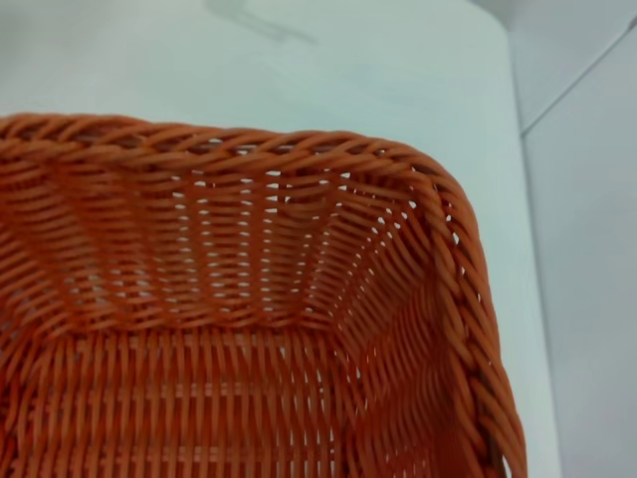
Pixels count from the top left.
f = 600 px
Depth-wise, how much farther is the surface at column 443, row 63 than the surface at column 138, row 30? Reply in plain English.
Around 0.134 meters, I think.
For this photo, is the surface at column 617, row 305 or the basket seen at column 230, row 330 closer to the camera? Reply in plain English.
The basket seen at column 230, row 330 is closest.
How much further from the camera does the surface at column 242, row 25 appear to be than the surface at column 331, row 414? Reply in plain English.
About 0.153 meters.
